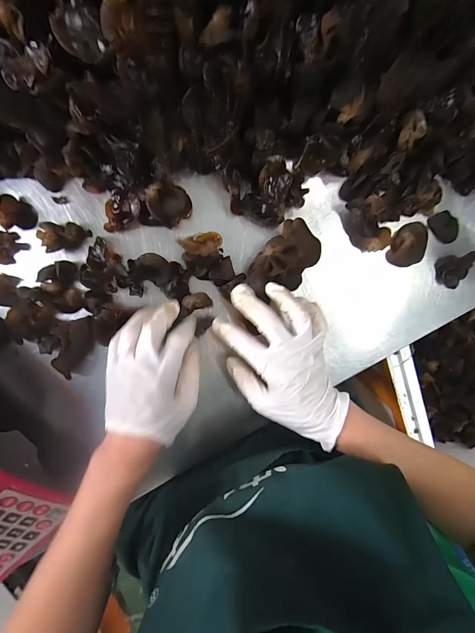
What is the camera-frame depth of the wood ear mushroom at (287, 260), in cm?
31.2
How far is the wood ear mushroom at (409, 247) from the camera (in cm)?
33.6
